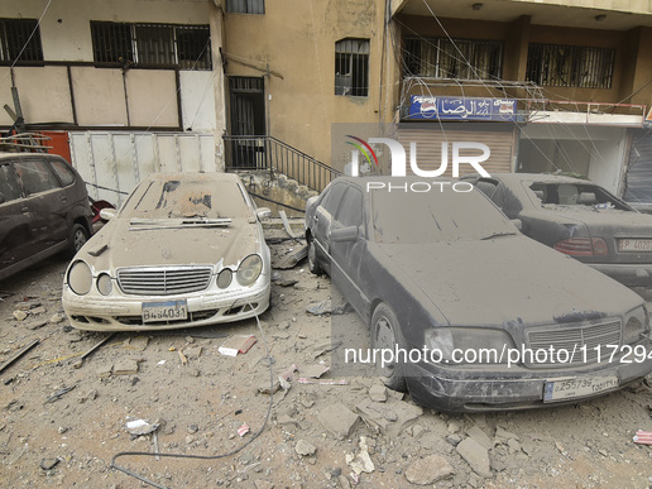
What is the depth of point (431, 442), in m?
2.477
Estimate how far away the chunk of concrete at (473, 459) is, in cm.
235.9
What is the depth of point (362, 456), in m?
2.338
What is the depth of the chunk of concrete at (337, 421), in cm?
262.0
